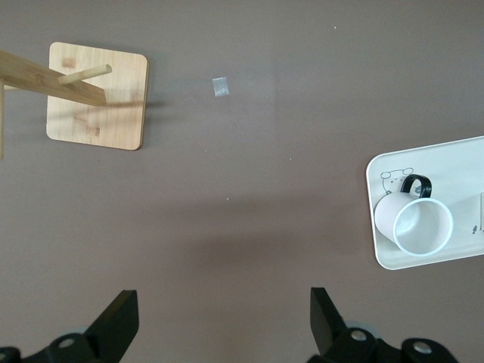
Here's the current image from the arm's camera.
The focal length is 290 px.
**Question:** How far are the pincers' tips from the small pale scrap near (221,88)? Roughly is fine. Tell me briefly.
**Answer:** The small pale scrap near (221,88) sits 16 in from the gripper's fingertips.

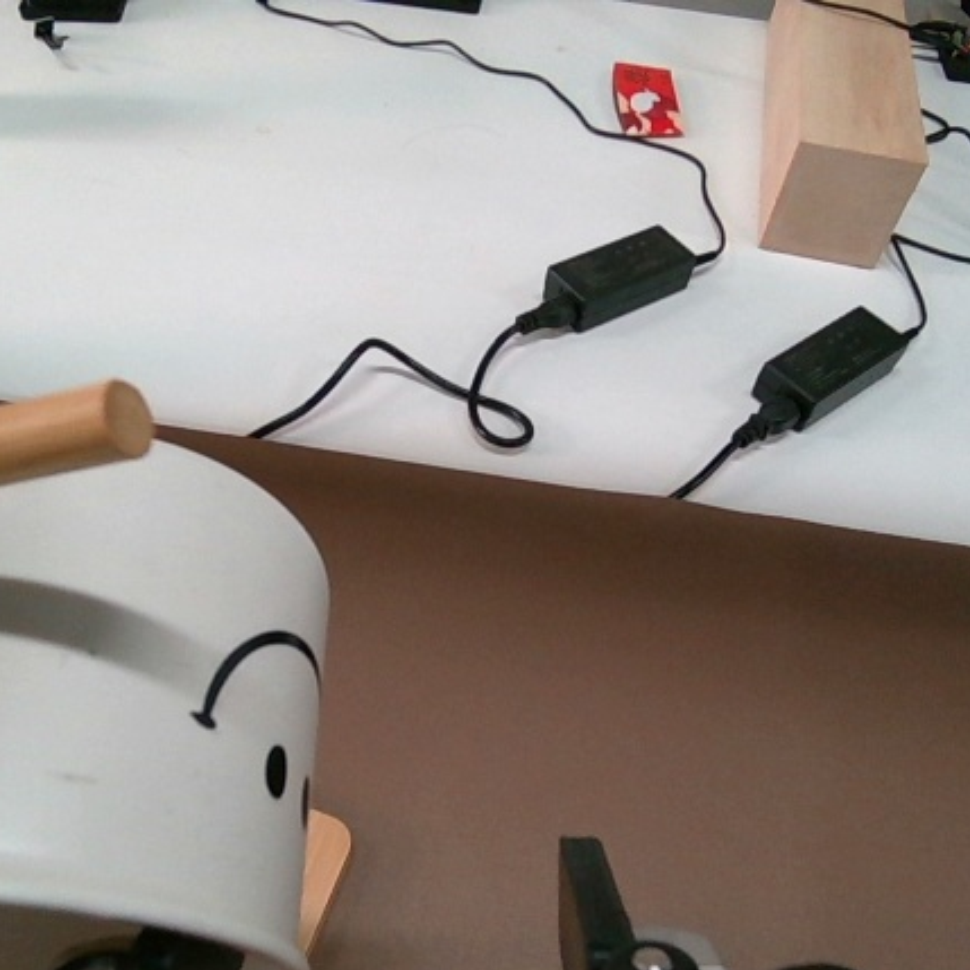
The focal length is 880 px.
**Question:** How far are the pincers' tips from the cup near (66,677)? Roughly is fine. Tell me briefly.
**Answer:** The cup near (66,677) sits 3 in from the gripper's fingertips.

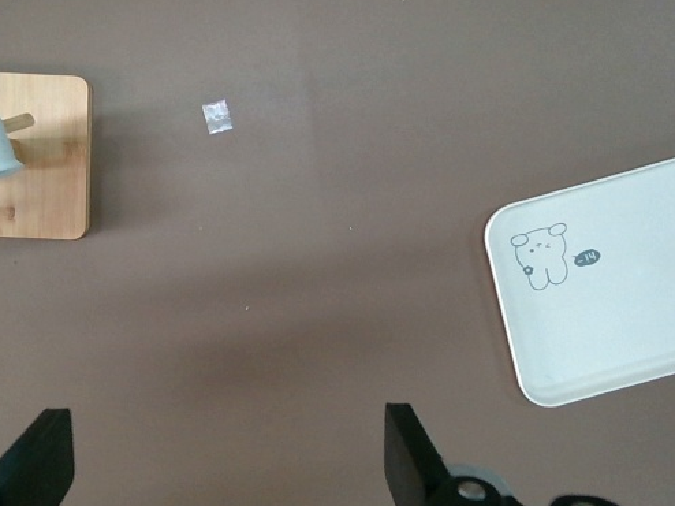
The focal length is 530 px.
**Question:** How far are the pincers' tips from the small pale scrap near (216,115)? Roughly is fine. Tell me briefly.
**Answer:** The small pale scrap near (216,115) sits 16 in from the gripper's fingertips.

